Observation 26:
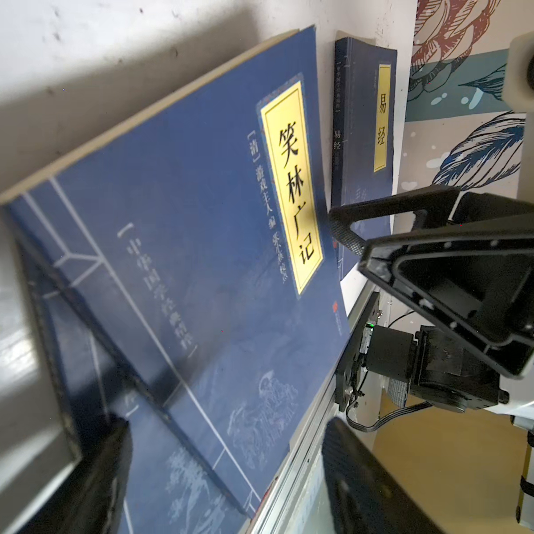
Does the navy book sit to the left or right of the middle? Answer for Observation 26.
left
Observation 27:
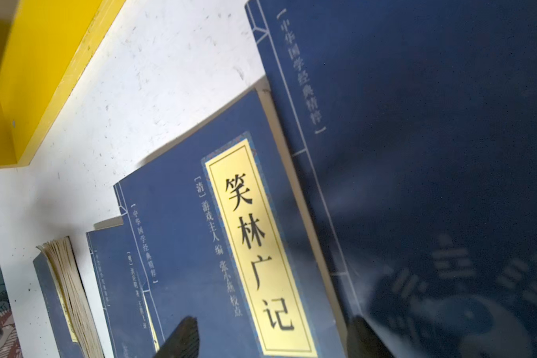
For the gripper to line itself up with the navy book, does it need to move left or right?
right
